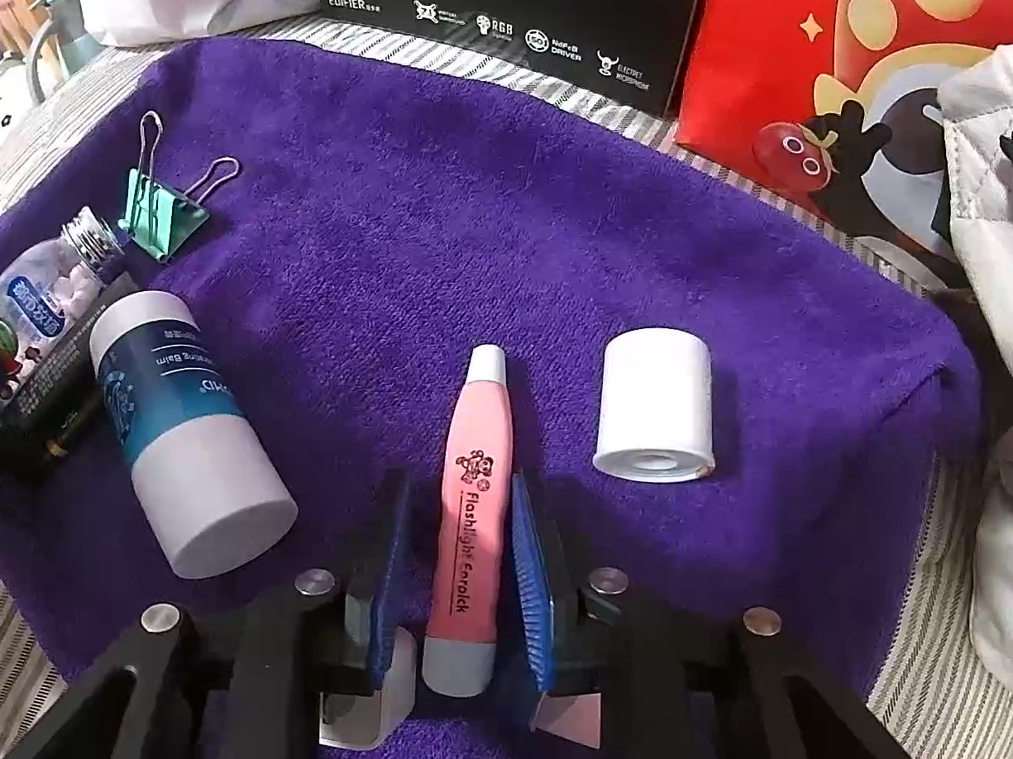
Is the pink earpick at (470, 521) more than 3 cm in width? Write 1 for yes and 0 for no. 0
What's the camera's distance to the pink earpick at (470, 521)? around 11.0 cm
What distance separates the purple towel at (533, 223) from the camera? around 15.7 cm
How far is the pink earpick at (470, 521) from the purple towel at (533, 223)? around 9.4 cm
